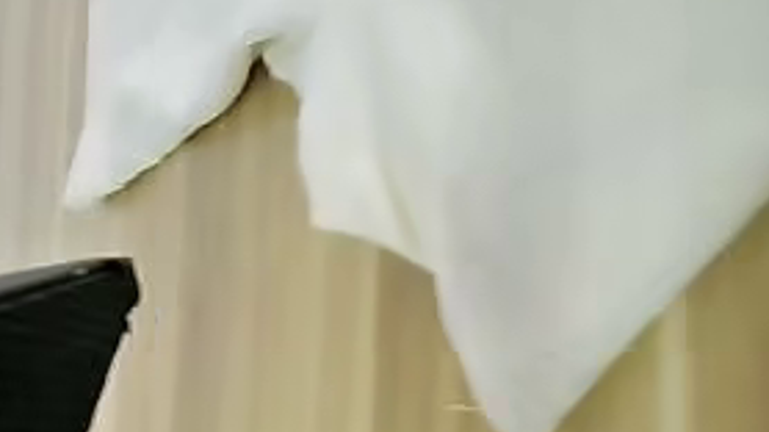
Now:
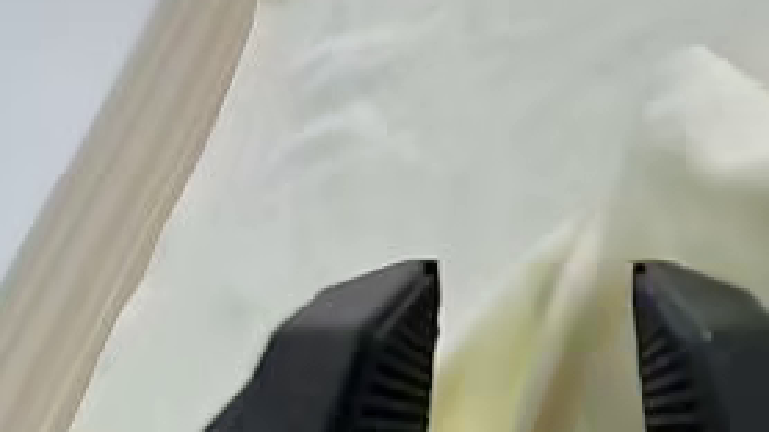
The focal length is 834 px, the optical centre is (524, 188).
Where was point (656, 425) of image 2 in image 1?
on the gripper
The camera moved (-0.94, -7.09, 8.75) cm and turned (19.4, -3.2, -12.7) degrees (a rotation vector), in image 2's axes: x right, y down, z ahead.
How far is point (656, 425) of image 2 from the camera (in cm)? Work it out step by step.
Same point in image 1: it moves with the camera, so can't triangulate
Depth ≈ 8.6 cm
